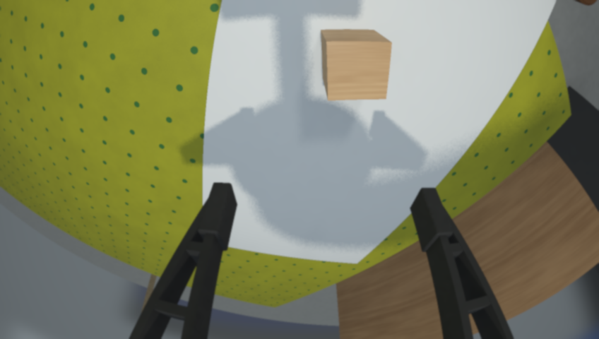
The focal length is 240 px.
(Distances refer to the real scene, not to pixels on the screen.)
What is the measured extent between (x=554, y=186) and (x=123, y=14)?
68.8 cm

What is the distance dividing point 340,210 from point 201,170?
153 millimetres

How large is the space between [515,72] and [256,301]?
65.6cm

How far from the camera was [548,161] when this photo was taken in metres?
0.318

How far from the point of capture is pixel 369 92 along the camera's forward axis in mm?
128

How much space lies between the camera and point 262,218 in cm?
27.1

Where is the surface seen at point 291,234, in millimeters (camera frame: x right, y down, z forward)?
(-10, 83, 296)

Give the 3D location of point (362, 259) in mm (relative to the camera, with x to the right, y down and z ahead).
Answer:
(102, 145, 359)

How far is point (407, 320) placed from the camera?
0.476m

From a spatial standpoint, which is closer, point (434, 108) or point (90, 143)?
point (434, 108)

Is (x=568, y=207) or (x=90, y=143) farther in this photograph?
(x=568, y=207)

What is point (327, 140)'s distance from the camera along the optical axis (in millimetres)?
195

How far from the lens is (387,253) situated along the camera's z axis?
13.77 inches

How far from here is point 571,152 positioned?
2.402 ft

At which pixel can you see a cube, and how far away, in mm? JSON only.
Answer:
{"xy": [355, 64], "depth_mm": 117}

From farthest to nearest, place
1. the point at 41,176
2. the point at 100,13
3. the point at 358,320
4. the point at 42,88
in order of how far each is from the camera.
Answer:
the point at 358,320
the point at 41,176
the point at 42,88
the point at 100,13

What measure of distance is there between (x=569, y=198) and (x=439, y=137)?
41.9 cm

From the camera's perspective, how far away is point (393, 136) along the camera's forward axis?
191mm
